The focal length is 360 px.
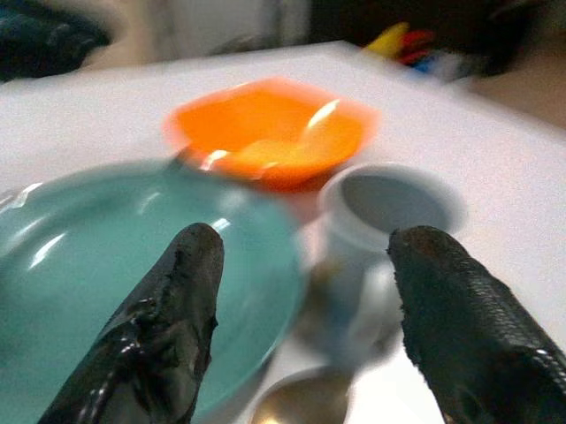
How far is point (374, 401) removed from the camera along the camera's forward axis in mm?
177

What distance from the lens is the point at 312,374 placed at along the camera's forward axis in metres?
0.187

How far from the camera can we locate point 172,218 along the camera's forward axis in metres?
0.277

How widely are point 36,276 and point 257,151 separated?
228mm

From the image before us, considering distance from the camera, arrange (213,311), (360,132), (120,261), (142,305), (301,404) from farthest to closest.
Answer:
(360,132)
(120,261)
(301,404)
(213,311)
(142,305)

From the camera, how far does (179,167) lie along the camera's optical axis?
303 mm

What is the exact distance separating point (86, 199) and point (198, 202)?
3.49 inches

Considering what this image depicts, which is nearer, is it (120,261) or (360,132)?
(120,261)

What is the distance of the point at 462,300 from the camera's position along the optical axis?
0.068 metres

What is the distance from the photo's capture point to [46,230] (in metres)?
0.253

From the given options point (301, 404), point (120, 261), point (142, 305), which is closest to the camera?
point (142, 305)

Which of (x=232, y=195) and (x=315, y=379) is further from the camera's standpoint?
(x=232, y=195)

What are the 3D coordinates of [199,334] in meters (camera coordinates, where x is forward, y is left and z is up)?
(0.076, 0.018, -0.027)

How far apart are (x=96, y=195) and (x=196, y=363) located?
0.834 feet

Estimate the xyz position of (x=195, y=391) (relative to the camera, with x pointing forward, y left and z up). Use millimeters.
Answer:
(74, 18, -38)

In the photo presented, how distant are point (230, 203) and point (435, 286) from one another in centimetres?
21.7

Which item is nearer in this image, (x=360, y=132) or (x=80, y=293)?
(x=80, y=293)

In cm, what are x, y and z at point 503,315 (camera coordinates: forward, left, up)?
(6.2, -3.8, -1.9)

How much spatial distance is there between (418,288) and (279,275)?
14.2 cm

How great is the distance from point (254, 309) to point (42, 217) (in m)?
0.176

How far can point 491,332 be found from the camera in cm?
6.0

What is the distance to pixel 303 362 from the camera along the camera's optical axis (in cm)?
19.1

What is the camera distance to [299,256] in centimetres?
22.2
